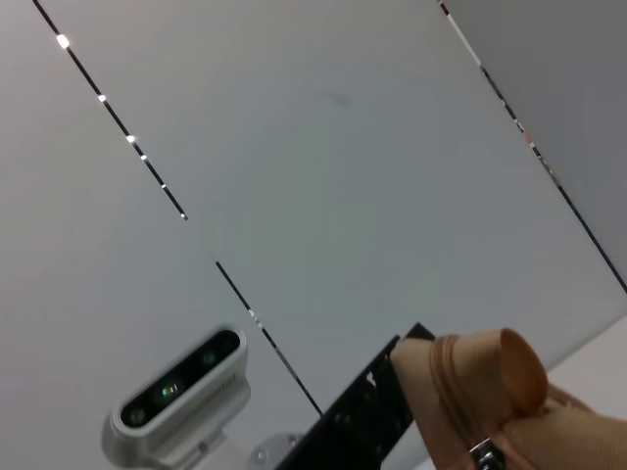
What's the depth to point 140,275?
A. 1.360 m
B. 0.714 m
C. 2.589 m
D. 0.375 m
B

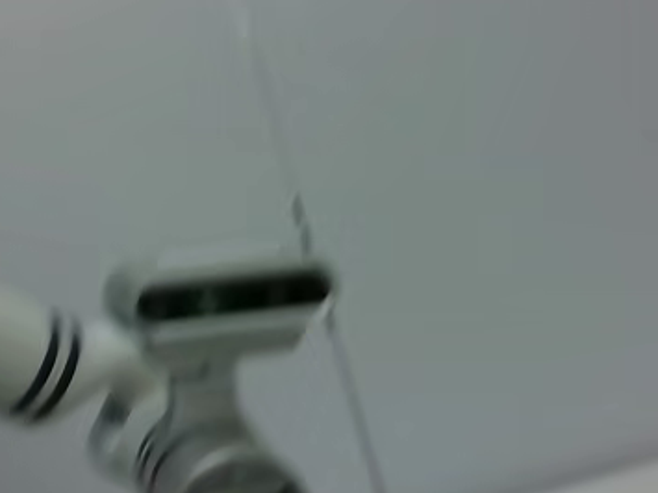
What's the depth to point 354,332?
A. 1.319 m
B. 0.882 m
B

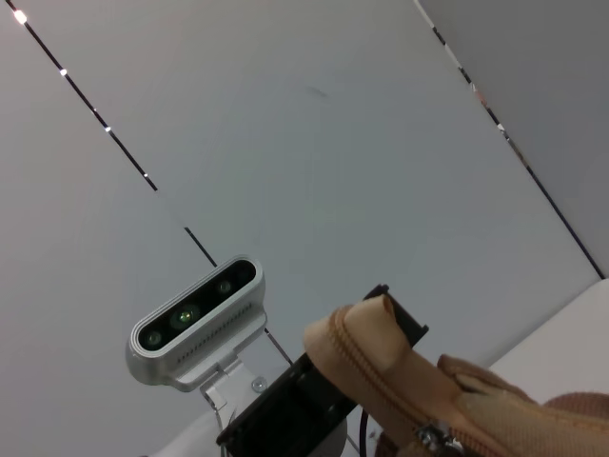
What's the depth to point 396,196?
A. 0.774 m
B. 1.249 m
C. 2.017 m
A

